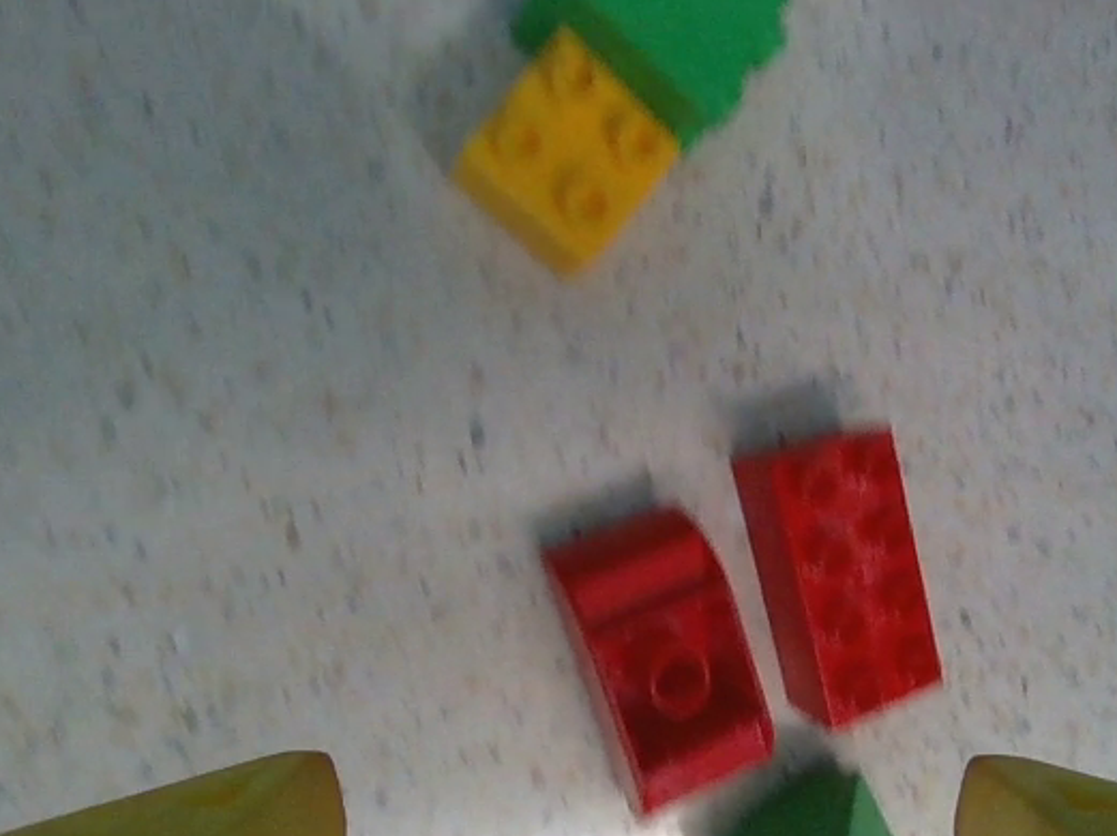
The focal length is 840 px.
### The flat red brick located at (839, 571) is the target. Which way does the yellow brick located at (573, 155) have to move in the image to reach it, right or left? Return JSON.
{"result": "right"}

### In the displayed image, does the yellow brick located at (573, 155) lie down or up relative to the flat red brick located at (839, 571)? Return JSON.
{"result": "up"}

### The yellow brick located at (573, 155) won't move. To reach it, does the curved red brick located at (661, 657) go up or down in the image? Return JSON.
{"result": "up"}

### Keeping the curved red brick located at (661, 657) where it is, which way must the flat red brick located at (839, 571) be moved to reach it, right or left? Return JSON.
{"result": "left"}

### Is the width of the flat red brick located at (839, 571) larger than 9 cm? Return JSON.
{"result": false}

